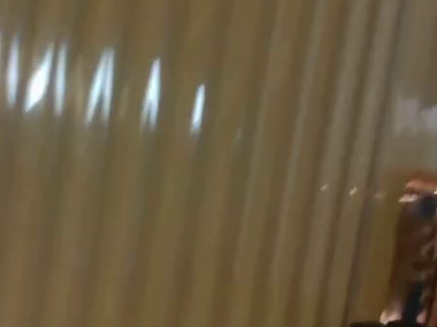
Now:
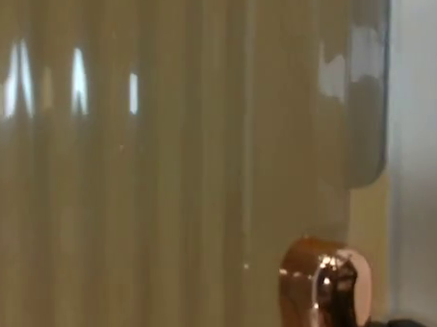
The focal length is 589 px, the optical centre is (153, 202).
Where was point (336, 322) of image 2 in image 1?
moved
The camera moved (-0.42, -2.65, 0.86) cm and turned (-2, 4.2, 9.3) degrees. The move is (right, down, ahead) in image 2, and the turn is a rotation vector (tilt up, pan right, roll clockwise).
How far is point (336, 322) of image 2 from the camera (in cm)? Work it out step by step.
Match in image 1: it moved, so can't triangulate
Estimated depth ≈ 11.0 cm
